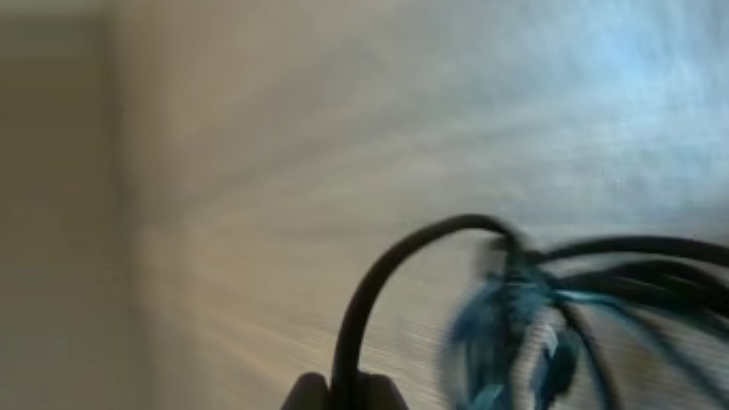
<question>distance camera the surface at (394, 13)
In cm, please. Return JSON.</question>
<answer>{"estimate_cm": 28}</answer>
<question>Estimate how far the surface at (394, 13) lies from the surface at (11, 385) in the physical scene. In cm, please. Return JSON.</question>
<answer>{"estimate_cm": 74}</answer>
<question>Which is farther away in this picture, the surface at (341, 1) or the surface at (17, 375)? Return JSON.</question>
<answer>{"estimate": "surface at (17, 375)"}</answer>
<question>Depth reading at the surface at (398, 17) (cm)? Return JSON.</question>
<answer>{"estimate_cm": 28}</answer>
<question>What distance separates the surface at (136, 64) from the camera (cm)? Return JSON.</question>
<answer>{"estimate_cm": 71}</answer>
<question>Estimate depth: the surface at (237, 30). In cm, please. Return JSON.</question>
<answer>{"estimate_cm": 44}</answer>
